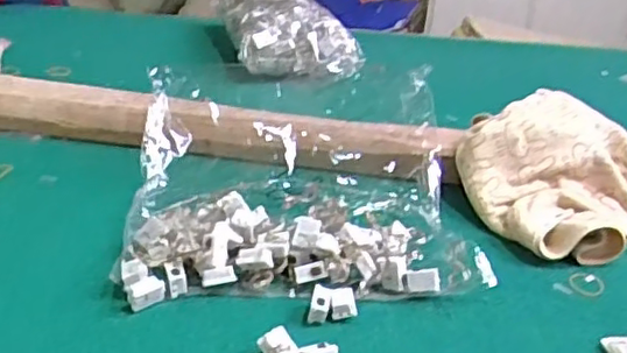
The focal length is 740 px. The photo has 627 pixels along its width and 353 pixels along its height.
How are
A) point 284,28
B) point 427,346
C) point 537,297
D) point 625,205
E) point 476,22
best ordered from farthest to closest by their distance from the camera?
point 476,22 > point 284,28 > point 625,205 > point 537,297 > point 427,346

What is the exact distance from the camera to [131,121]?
845 millimetres

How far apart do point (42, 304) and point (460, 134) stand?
0.459 meters

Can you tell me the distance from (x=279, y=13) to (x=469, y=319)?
2.066 ft

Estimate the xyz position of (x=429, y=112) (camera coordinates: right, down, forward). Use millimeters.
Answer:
(126, -69, 811)

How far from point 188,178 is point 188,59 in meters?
0.442

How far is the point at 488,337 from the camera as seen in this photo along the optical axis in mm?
596

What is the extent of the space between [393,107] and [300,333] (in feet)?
1.048

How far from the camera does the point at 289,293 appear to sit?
621 millimetres

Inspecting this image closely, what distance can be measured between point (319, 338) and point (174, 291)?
0.409 ft

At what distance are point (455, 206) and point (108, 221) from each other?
1.172ft

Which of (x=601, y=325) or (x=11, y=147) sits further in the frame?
(x=11, y=147)

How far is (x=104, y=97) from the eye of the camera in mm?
864

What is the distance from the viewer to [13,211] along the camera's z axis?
70.5 centimetres

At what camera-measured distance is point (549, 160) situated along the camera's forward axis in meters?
0.775

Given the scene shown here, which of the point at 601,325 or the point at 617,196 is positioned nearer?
the point at 601,325

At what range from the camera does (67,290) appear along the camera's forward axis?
61.6cm

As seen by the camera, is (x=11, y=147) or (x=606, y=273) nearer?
(x=606, y=273)

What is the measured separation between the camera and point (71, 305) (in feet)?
1.949

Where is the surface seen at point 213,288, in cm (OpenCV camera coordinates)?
(-8.3, 9.3, 61.4)

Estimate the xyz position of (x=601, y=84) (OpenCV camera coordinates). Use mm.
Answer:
(460, -147, 1202)

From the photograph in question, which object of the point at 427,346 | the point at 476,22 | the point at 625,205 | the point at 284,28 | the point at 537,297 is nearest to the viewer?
the point at 427,346

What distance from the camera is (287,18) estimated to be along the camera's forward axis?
1.088m
